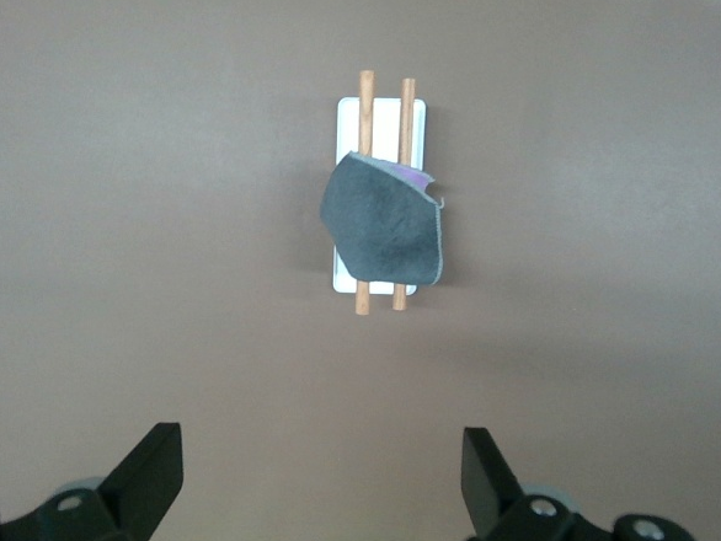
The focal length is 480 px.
How far away does the surface at 67,535 sit from the point where this was shot? Roughly is fine. About 9 cm.
Find the depth of the surface at 423,432. Roughly is fine. About 64 cm.
How far away from the viewer does the surface at 270,102 sit? Roughly is fine. About 59 cm.
Depth of the surface at 288,108 from the viewer? Roughly is fine. About 59 cm.
Looking at this photo, what's the depth of the surface at 425,332? Roughly is fine. About 62 cm.
What's the range from the camera to the surface at 70,421? Roughly is fine. About 65 cm.
Is the surface at 113,385 more than 30 cm from where the picture was taken? Reply YES or NO. YES.
What is the direct line distance between the surface at 270,102 and the surface at 67,535? Roughly is fine. About 56 cm.
